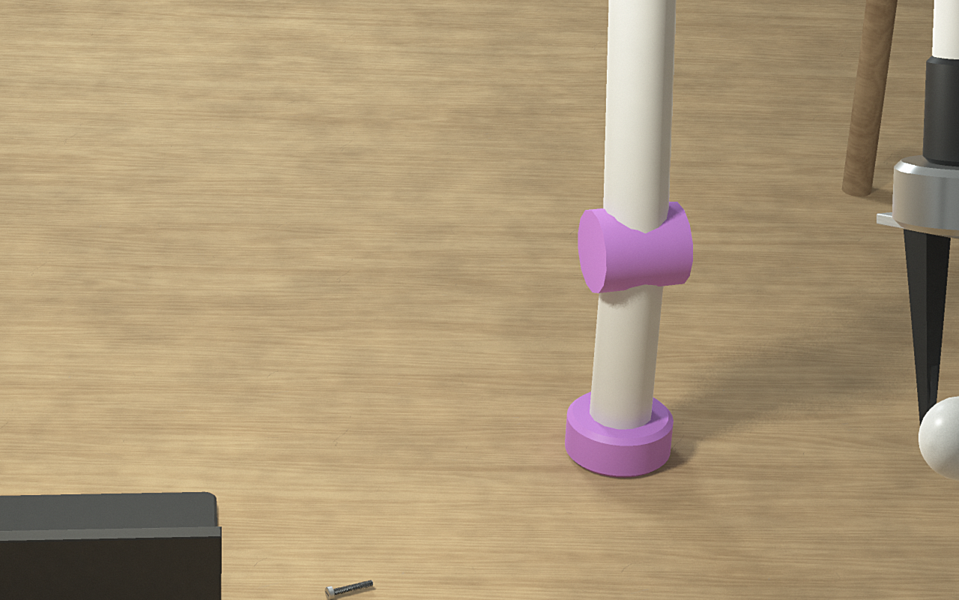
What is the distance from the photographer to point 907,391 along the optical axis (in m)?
2.033

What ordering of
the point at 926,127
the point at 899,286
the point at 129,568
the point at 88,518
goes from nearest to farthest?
the point at 926,127 < the point at 129,568 < the point at 88,518 < the point at 899,286

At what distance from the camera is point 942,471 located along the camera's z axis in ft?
4.478

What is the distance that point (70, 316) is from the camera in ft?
6.817

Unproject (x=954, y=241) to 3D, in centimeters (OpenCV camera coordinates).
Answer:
(43.4, -5.3, 227.3)

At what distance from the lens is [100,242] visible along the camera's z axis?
7.200ft

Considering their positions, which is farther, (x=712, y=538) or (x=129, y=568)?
(x=712, y=538)

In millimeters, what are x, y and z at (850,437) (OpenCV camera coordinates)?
(293, 109, 1966)

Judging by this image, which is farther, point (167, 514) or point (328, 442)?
point (328, 442)

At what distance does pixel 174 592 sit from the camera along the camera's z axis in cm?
154.5

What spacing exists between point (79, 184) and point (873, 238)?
730 millimetres

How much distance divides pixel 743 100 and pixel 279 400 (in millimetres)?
753

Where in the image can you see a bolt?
[346,589]

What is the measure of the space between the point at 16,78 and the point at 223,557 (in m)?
0.865

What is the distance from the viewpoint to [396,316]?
210.4cm

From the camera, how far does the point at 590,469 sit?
1.900 metres

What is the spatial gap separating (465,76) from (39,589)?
112.8cm

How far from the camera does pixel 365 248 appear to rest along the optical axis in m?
2.208
